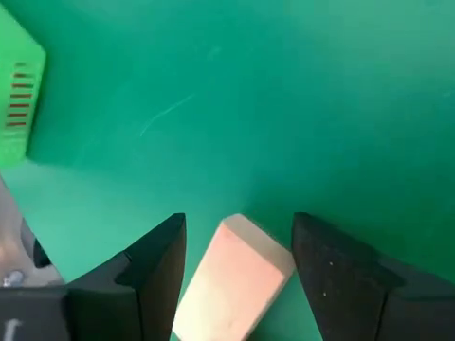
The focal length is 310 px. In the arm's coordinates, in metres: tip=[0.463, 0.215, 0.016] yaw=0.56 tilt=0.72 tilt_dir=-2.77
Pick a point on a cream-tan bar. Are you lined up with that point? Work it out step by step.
Cream-tan bar: at (236, 278)
Spot straight below the gripper: (265, 210)
Offset right in the picture ≈ -0.001 m
Offset up in the picture ≈ -0.023 m
Picture right, in the arm's axes = (cos(yaw), sin(yaw)) = (cos(0.56), sin(0.56)) = (0.847, 0.531)
Picture up, in the arm's axes = (-sin(yaw), cos(yaw)) = (-0.531, 0.847)
Move = offset right × picture right + offset up × picture up = -0.001 × (0.847, 0.531) + (-0.023) × (-0.531, 0.847) = (0.011, -0.020) m
Target = tip + move = (0.463, 0.215) + (0.011, -0.020) = (0.474, 0.195) m
Distance to move = √(0.011² + (-0.020)²) = 0.023 m
Lined up (within 0.02 m)? 0.023 ≥ 0.02, so no
